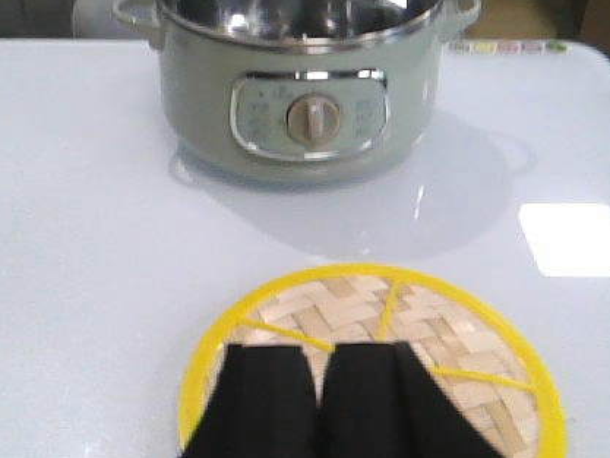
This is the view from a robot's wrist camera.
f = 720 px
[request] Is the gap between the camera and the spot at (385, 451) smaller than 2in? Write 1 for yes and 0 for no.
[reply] 0
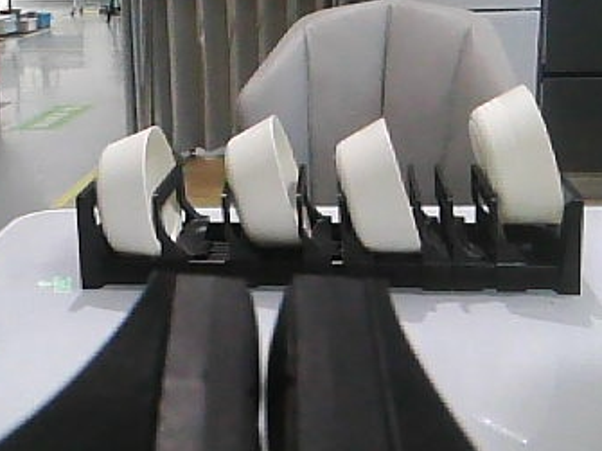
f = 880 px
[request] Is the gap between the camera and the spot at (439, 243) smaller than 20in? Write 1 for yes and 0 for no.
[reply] 0
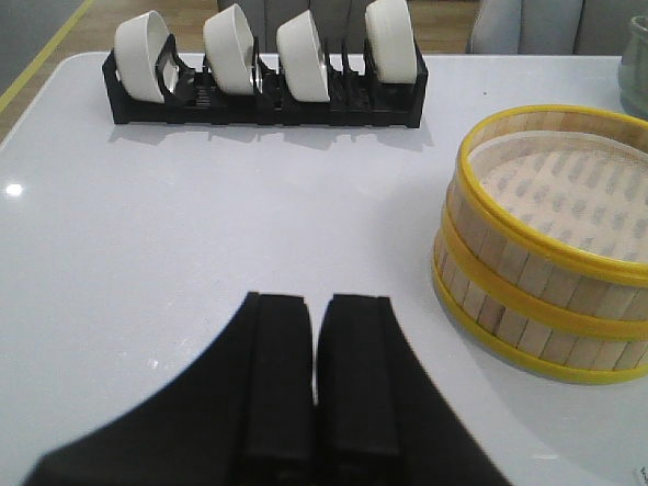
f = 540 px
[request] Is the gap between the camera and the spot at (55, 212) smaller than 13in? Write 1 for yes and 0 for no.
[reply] 0
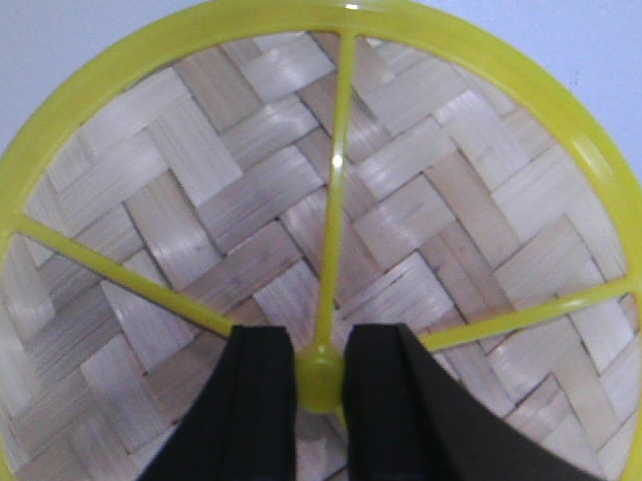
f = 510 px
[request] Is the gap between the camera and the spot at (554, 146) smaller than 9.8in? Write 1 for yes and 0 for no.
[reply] 1
